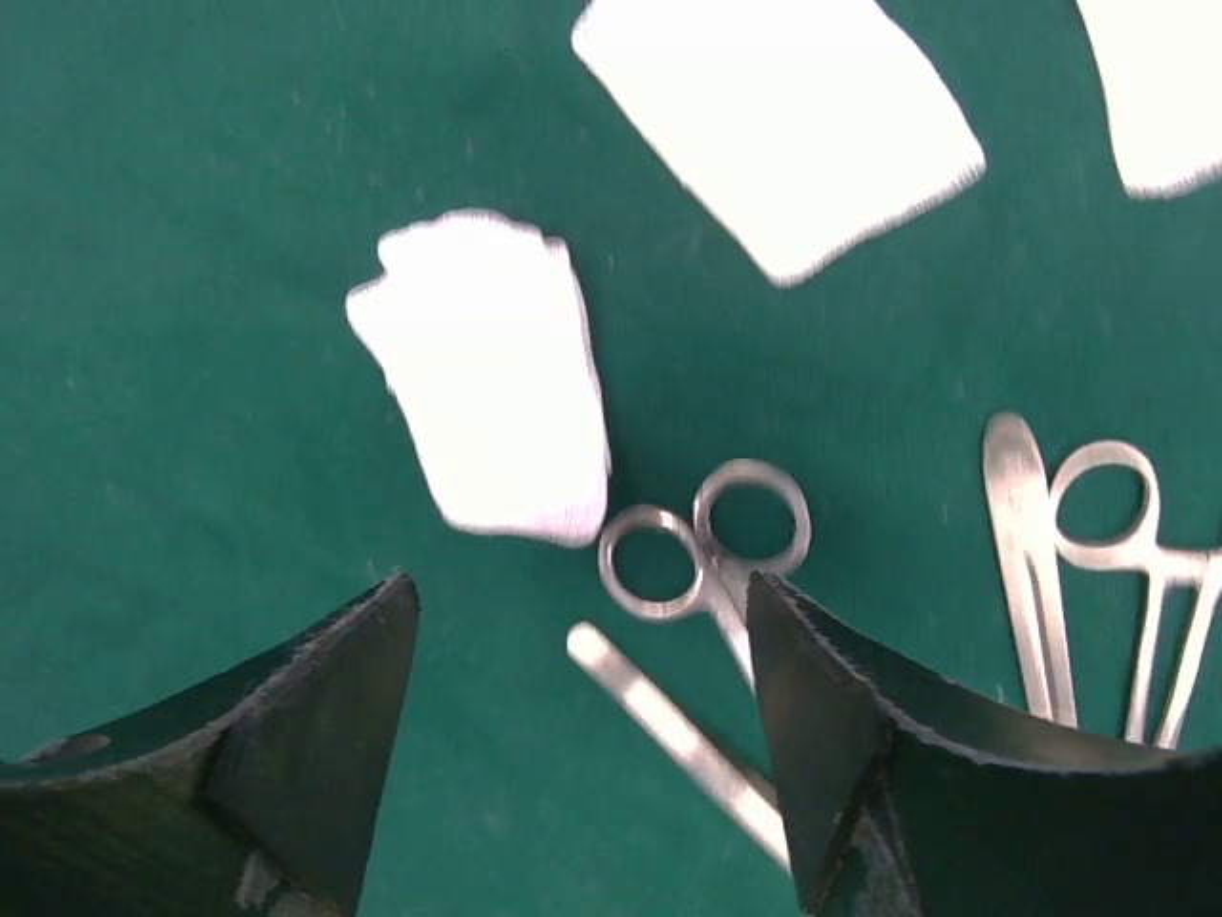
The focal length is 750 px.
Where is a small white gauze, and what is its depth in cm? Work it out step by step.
Position in the image: (472, 329)
Edges: (437, 219), (539, 537)
Apparent size = sqrt((539 - 437)**2 + (537 - 219)**2) = 334 px
Actual size ~ 8.1 cm
Depth = focal length * actual size / apparent size = 750 * 8.1 / 334 = 18.2 cm
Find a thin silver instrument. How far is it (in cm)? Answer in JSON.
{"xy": [718, 583], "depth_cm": 18.3}
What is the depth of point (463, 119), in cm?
16.8
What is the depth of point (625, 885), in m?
0.215
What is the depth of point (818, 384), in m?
0.166
